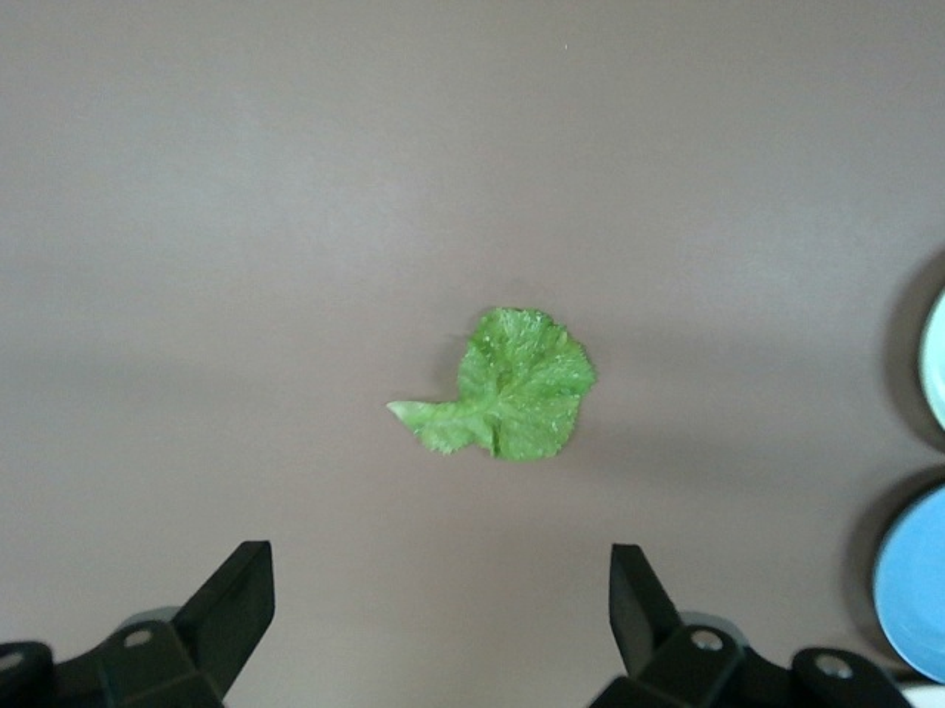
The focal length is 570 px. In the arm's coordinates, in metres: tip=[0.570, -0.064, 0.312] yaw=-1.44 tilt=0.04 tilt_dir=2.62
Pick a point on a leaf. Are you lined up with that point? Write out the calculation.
Leaf: pixel (510, 387)
Where the gripper would land: (475, 388)
Offset right in the picture ≈ 0.028 m
Offset up in the picture ≈ 0.000 m
Picture right, in the arm's axes = (cos(yaw), sin(yaw)) = (cos(-1.44), sin(-1.44)) = (0.130, -0.991)
Picture up, in the arm's axes = (-sin(yaw), cos(yaw)) = (0.991, 0.130)
Move = offset right × picture right + offset up × picture up = 0.028 × (0.130, -0.991) + 0.000 × (0.991, 0.130) = (0.004, -0.028) m
Goal = tip + move = (0.570, -0.064) + (0.004, -0.028) = (0.574, -0.092) m
Length of the move = √(0.004² + (-0.028)²) = 0.028 m
Lined up (within 0.02 m)? 0.028 ≥ 0.02, so no
